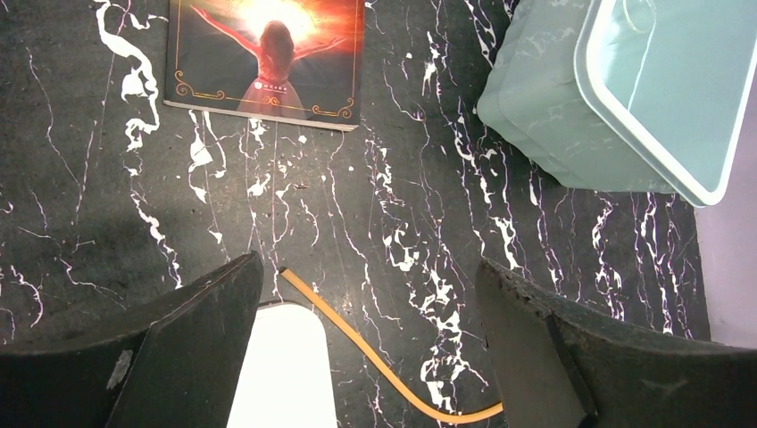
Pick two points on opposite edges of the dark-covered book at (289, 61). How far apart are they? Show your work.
Actual size ≈ 14.3 cm
Edges: (167, 55), (360, 65)
Size in pixels = sqrt((360 - 167)^2 + (65 - 55)^2) = 193 px
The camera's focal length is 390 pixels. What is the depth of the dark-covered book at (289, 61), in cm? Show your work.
Depth = focal length * actual size / size in pixels = 390 * 14.3 / 193 = 28.9 cm
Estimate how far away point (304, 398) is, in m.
0.309
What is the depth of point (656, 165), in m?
0.303
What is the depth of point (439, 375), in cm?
38.2
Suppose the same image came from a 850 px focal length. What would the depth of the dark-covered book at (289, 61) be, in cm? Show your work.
Depth = focal length * actual size / size in pixels = 850 * 14.3 / 193 = 63.0 cm
